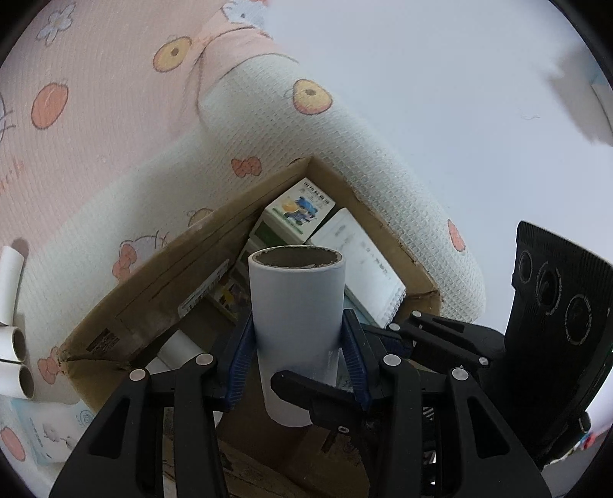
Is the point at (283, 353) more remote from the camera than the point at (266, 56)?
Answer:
No
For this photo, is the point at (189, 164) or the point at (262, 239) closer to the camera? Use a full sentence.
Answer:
Weighing the point at (189, 164) against the point at (262, 239) for camera distance, the nearer is the point at (262, 239).
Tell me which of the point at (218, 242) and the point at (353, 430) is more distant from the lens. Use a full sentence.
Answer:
In terms of distance to the camera, between the point at (218, 242) and the point at (353, 430) the larger belongs to the point at (218, 242).
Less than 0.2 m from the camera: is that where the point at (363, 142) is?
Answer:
No
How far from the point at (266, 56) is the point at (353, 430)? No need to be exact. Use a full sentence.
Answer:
The point at (353, 430) and the point at (266, 56) sit about 0.38 m from each other.
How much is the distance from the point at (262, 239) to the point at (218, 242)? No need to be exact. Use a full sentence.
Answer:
The estimated distance from the point at (218, 242) to the point at (262, 239) is 0.06 m.
